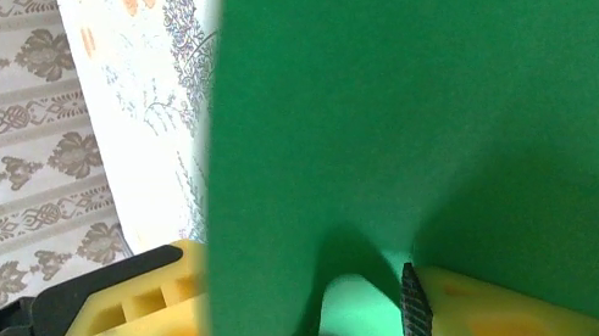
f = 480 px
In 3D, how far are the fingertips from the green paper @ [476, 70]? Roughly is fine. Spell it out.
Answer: fifty millimetres
